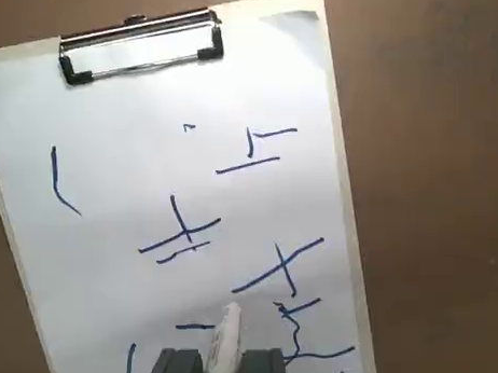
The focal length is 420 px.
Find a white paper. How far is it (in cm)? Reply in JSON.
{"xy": [139, 139], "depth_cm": 25.7}
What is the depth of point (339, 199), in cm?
27.0
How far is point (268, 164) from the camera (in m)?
0.263
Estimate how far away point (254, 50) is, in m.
0.248
